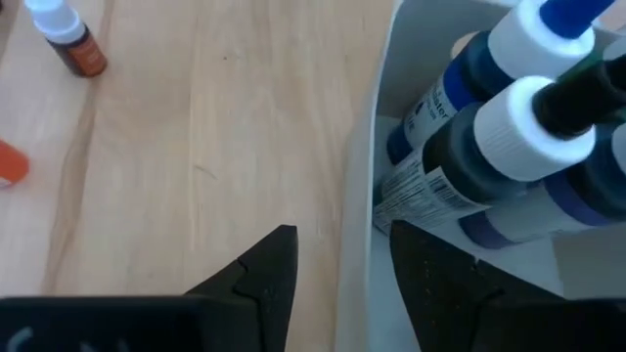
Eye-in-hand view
The gap from the gripper tips to the blue bottle at (540, 40) is around 8.5 centimetres.
In the wrist camera frame, the gripper points at the small orange bottle at (14, 160) by going up.
With the gripper as reference, the small orange bottle at (14, 160) sits to the left.
Looking down the gripper's axis, the fingertips are behind the small orange bottle at (14, 160) by 3.5 centimetres.
